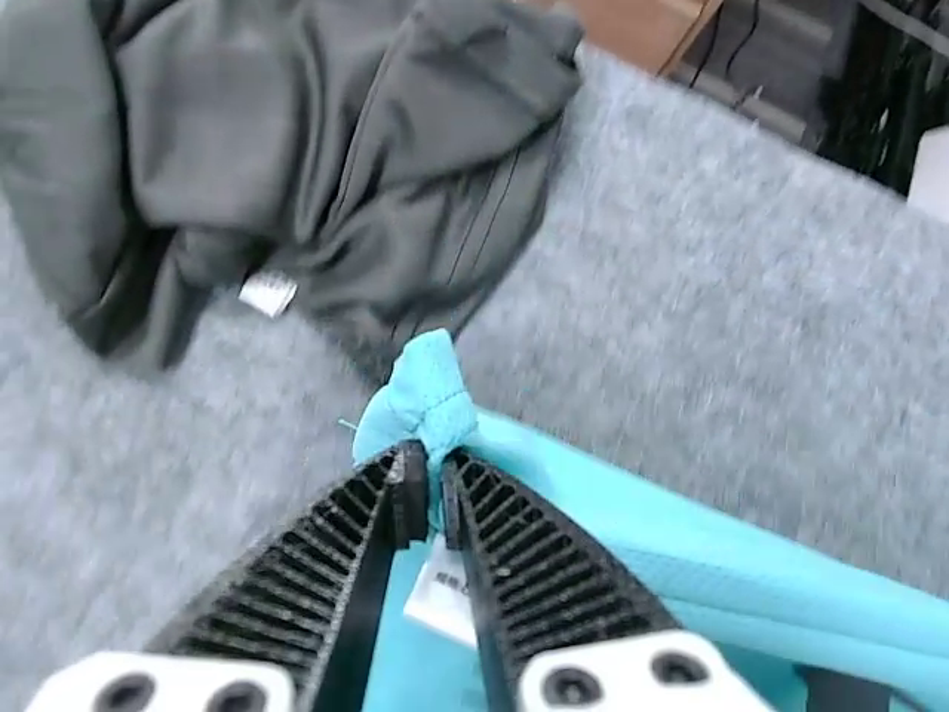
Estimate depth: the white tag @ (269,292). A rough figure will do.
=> 21 cm.
